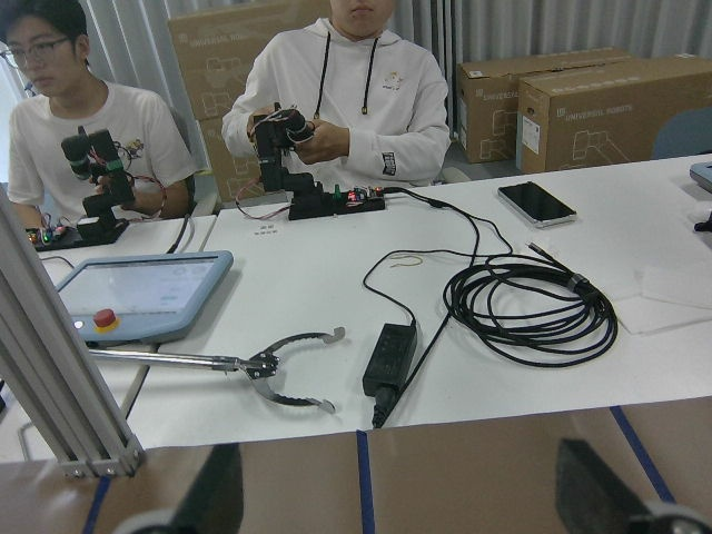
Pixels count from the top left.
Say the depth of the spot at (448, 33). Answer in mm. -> ~3024 mm
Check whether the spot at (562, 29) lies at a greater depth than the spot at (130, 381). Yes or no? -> Yes
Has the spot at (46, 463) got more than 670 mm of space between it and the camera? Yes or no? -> No
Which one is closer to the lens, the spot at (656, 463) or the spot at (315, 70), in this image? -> The spot at (656, 463)
